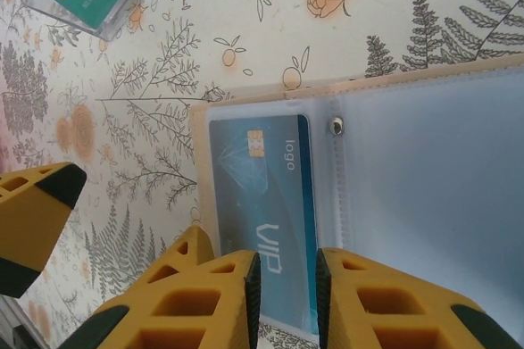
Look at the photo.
For the tool tip to get to the small metal snap stud at (336,127), move it 1.7 centimetres to the right, 2.0 centimetres up and 4.5 centimetres forward.
Depth-wise, along the approach, the card holder at (446,193) lies in front of the fingers by 1.8 centimetres.
For the TCP to aim directly at the card holder at (446,193), the required in-plane correction is 4.7 centimetres to the right and 1.1 centimetres up.
